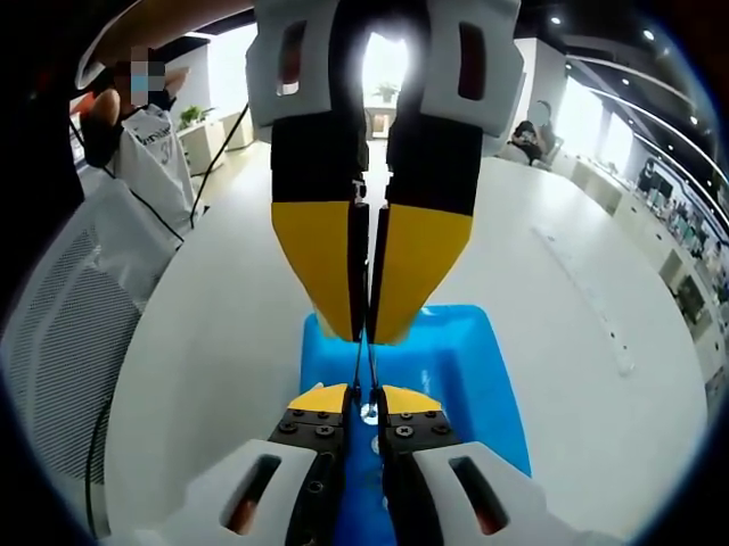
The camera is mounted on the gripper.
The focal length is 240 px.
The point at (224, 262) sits 25.6 cm from the camera.
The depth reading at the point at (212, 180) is 228.8 cm.
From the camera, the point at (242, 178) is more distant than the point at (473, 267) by 18.8 cm.
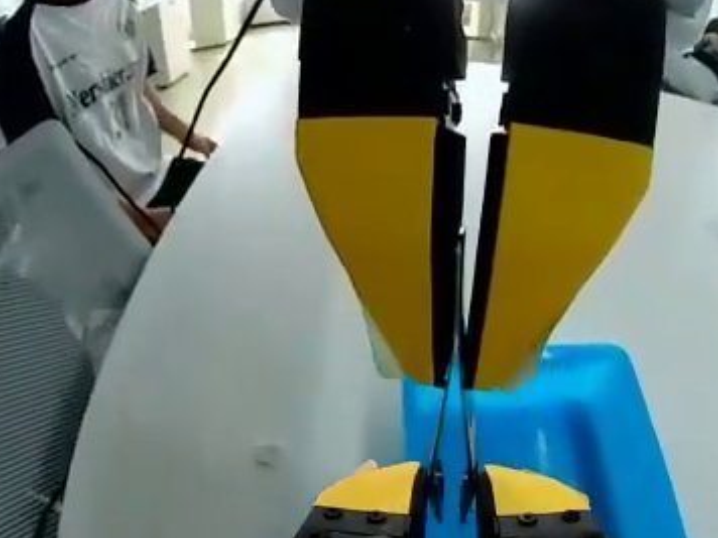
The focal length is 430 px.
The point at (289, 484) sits 21.1 cm from the camera.
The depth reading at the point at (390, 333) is 7.0 cm.
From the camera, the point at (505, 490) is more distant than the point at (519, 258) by 2.5 cm.
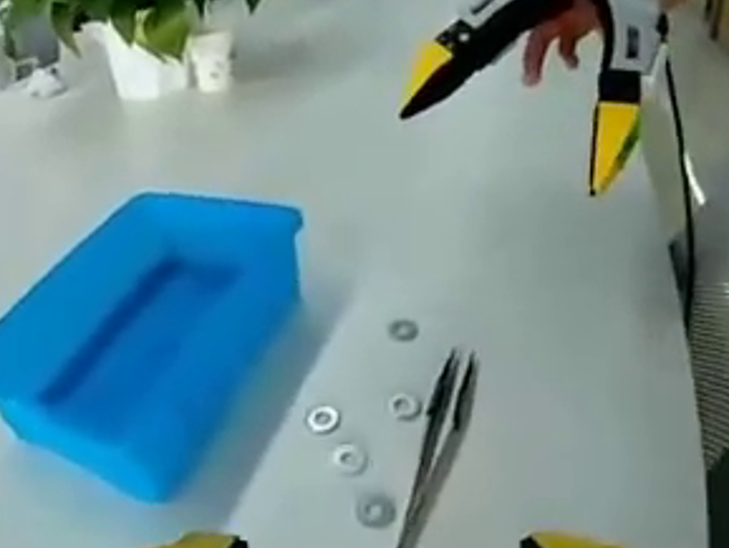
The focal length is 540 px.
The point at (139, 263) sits 32.3 cm from the camera.
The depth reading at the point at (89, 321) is 28.2 cm.
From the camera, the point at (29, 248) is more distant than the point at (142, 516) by 17.8 cm.
